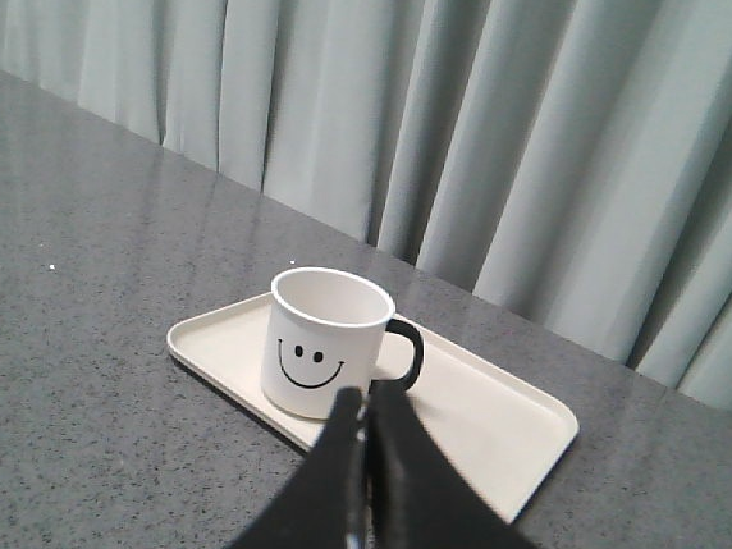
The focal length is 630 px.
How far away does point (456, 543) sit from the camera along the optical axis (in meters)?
0.067

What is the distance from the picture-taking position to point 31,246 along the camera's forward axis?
2.051 feet

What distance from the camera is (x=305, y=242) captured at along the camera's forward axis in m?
0.790

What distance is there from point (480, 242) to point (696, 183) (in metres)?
0.258

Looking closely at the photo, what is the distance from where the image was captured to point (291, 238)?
2.585ft

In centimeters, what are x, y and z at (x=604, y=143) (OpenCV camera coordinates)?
(25.2, -13.8, 66.8)

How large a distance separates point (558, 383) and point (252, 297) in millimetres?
304

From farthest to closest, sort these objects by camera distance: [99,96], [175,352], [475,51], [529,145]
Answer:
1. [99,96]
2. [475,51]
3. [529,145]
4. [175,352]

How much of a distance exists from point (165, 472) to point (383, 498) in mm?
350

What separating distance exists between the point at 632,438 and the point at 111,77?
95.1 cm

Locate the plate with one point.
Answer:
[497, 415]

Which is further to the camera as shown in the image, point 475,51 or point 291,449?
point 475,51

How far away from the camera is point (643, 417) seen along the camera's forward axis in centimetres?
58.8

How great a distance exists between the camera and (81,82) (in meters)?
1.104

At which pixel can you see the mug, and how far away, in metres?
(324,338), 0.436 metres

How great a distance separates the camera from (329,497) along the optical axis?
77 millimetres

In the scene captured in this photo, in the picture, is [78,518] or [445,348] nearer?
[78,518]

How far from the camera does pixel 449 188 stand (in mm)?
762

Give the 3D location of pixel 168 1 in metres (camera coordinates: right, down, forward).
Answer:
(-0.301, -0.414, 0.955)
